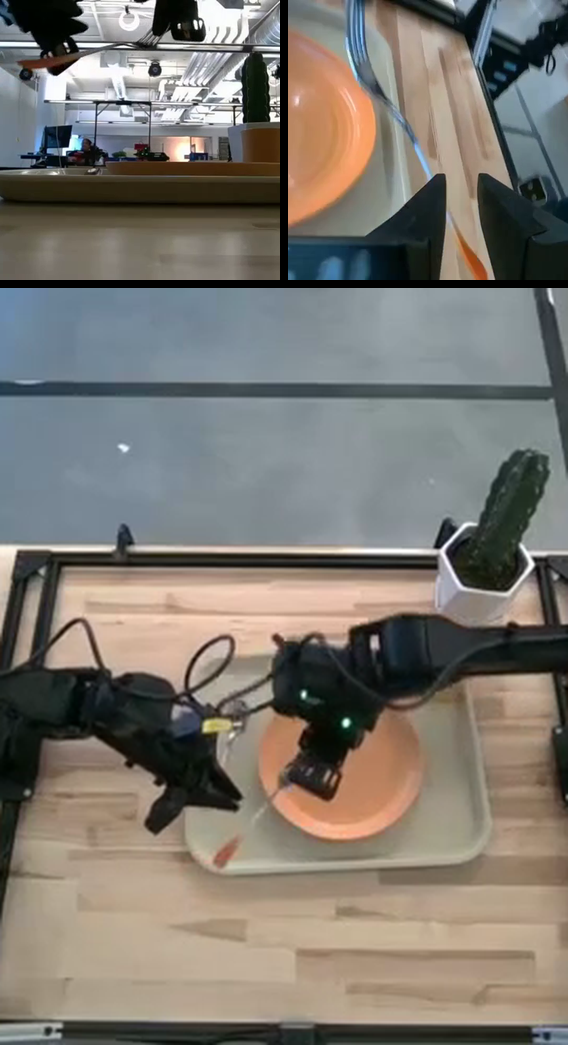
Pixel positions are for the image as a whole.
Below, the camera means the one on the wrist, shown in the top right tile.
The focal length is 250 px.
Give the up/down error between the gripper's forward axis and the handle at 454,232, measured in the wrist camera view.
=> Offset is 157 millimeters down.
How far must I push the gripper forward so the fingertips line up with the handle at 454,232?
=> 161 millimeters along the approach axis.
